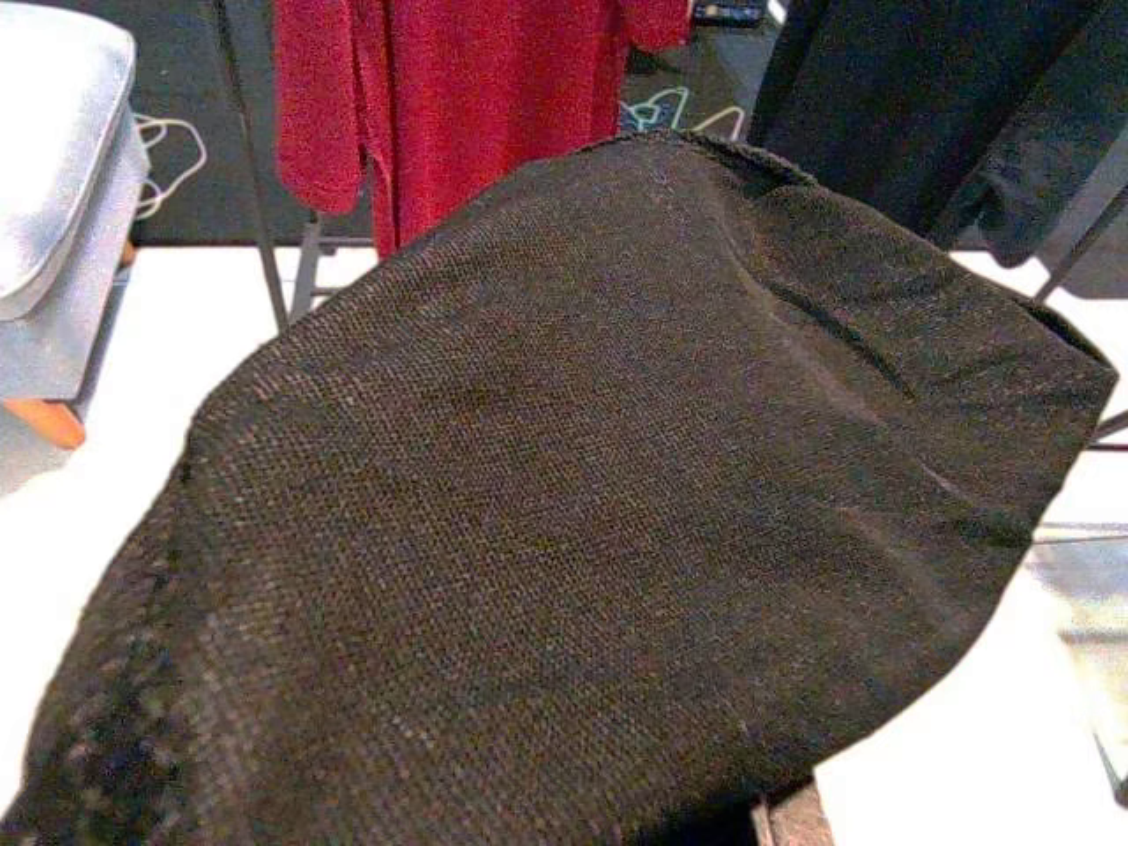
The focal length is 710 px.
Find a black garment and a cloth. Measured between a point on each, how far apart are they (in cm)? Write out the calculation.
Black garment: at (617, 503), depth: about 7.2 cm
Cloth: at (1070, 118), depth: about 54.0 cm
Gap across the image: about 44.6 cm
Depth gap = 54.0 - 7.2 = 46.8 cm
Distance = sqrt(gap across the image^2 + depth gap^2) = sqrt(44.6^2 + 46.8^2) = 64.6 cm
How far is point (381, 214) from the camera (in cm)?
61.9
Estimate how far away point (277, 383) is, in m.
0.06
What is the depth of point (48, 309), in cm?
71.4
